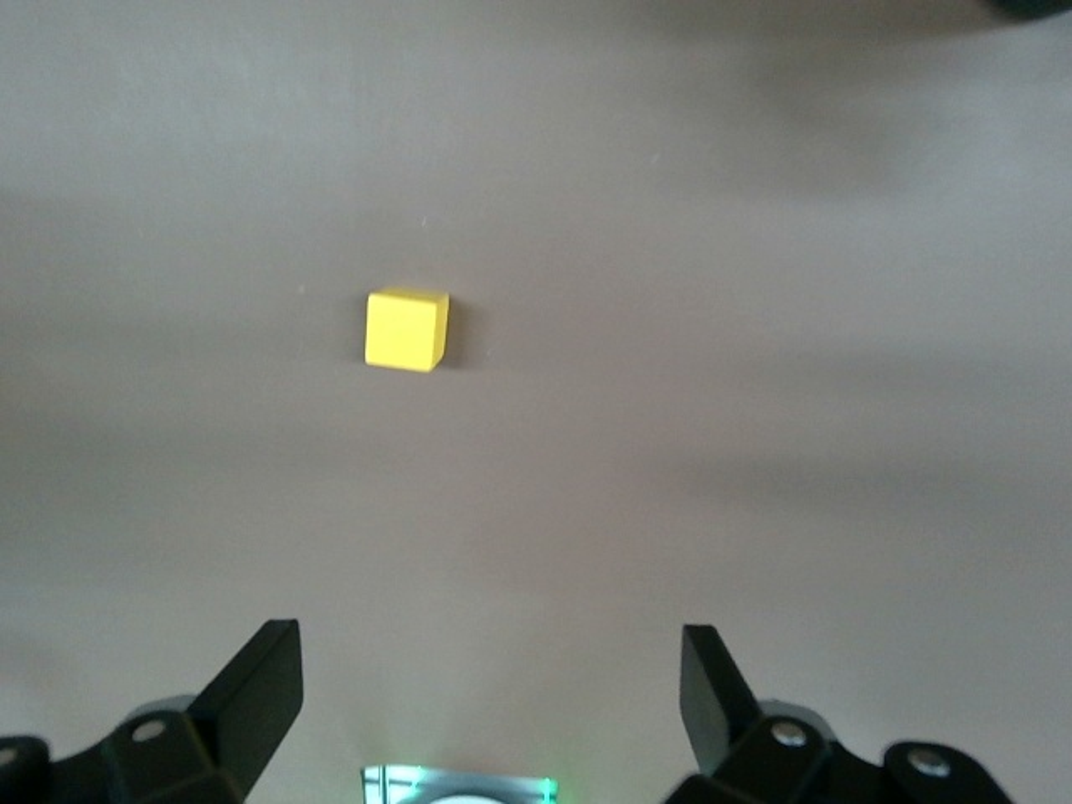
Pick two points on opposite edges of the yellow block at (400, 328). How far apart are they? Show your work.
True span ~ 5.4 cm
Edge pixels: (367, 326), (444, 332)
Span in the image = sqrt((444 - 367)**2 + (332 - 326)**2) = 77 px
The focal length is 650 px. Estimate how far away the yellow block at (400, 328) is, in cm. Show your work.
Depth = focal length * true span / span in the image = 650 * 5.4 / 77 = 45.6 cm
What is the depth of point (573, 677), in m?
0.60
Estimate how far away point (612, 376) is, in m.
0.51
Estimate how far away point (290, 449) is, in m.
0.55
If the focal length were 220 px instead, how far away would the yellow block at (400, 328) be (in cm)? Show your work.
Depth = focal length * true span / span in the image = 220 * 5.4 / 77 = 15.4 cm
